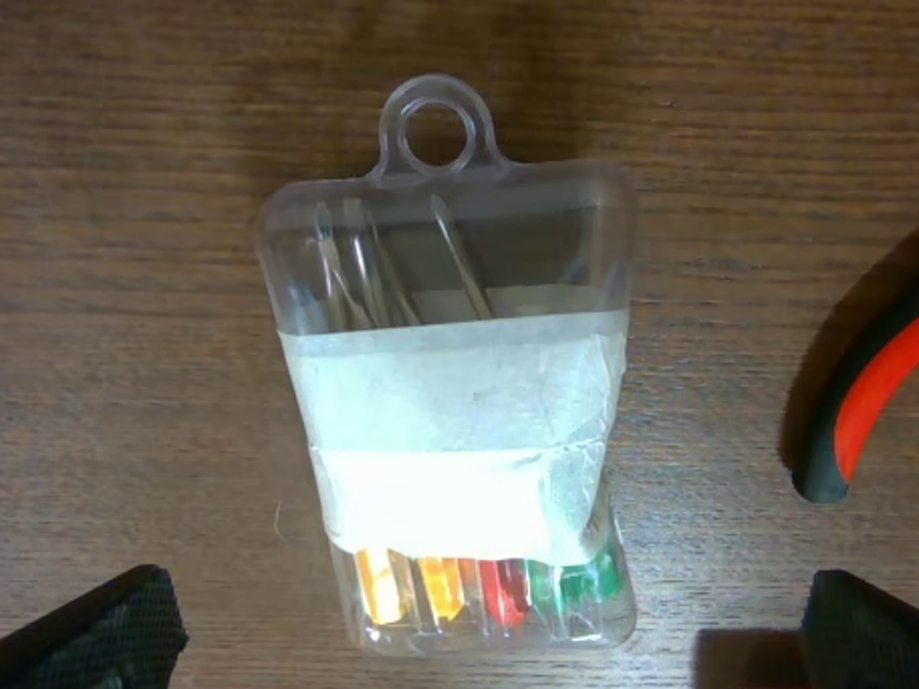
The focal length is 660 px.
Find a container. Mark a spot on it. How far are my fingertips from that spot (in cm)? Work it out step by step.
Where the fingertips would meet: at (482, 600), depth ≈ 9.5 cm
Container: at (446, 268), depth ≈ 12.0 cm
Ahead = object depth - fingertip depth = 12.0 - 9.5 = 2.5 cm
Right of the fingertips ≈ -0.7 cm
Down from the fingertips ≈ -5.2 cm
Distance = √(ahead² + right² + down²) = √(2.5² + (-0.7)² + (-5.2)²) = 5.8 cm
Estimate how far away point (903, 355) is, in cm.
14.7
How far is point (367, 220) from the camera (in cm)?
12.0
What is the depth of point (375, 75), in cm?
13.7
